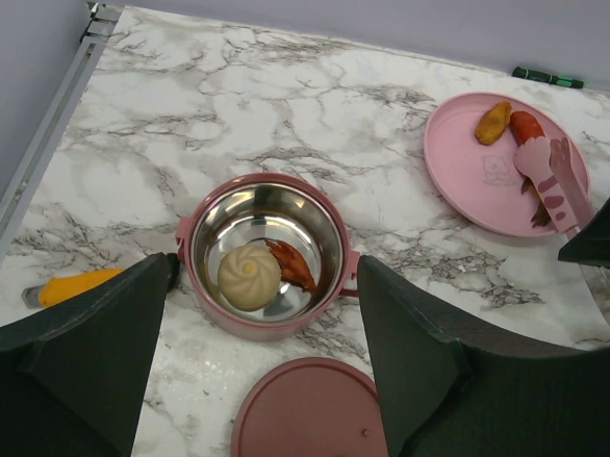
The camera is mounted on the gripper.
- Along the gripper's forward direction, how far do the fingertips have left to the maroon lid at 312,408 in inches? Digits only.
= 0.6
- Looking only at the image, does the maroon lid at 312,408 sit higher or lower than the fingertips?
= lower
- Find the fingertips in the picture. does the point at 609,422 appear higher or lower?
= lower
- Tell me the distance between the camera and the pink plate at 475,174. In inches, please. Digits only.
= 19.2
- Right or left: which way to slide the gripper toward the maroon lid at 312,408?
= right
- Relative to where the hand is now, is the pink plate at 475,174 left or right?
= right
